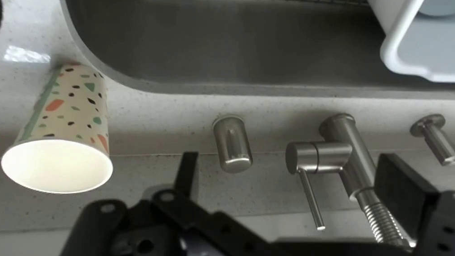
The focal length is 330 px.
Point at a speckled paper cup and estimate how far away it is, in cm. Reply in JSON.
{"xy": [56, 161], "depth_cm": 30.9}
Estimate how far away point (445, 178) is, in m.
0.559
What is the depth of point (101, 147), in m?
0.291
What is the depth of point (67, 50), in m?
0.329
